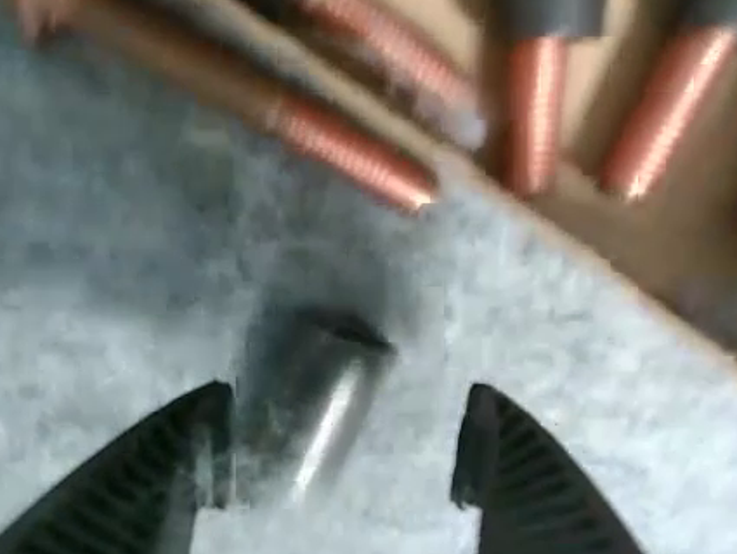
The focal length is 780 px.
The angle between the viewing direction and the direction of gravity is 13°.
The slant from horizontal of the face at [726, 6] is 24°.
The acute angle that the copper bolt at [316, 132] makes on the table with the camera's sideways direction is 31°.
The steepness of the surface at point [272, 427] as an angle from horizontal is 62°.
